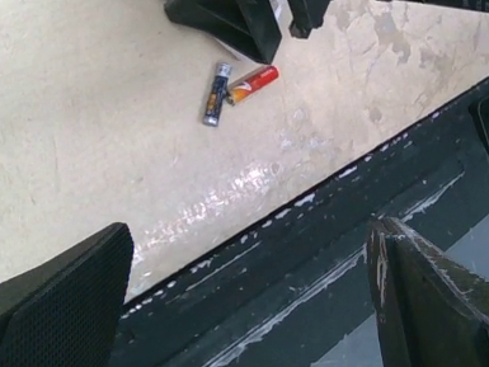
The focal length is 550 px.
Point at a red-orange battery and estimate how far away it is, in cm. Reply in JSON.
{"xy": [241, 90], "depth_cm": 36.8}
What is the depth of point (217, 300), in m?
0.359
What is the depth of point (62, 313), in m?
0.095
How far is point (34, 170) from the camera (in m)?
0.301
